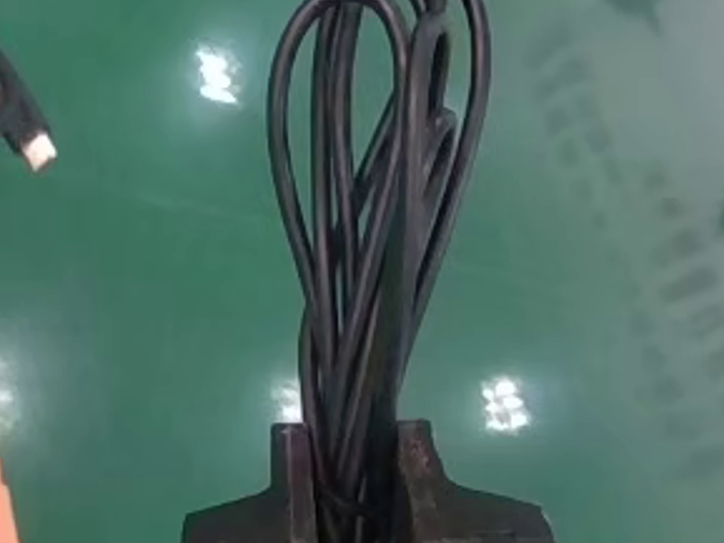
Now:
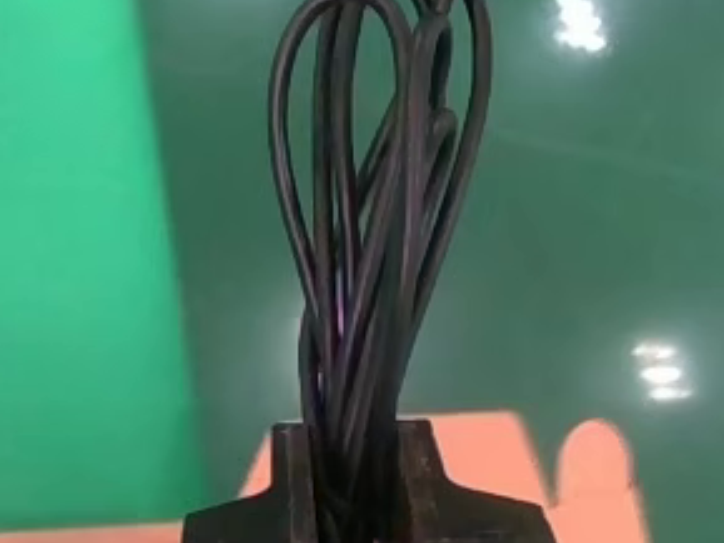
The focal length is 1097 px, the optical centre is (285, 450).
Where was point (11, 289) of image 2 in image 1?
out of view
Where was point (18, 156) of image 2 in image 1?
out of view
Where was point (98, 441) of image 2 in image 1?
out of view
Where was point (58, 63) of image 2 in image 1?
out of view
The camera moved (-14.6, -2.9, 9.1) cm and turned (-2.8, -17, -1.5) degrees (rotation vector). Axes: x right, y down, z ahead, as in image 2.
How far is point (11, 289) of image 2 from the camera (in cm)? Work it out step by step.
Same point in image 1: out of view, so can't triangulate
Depth ≈ 48.0 cm
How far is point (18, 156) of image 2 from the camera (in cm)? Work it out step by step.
Same point in image 1: out of view, so can't triangulate
Depth ≈ 49.9 cm
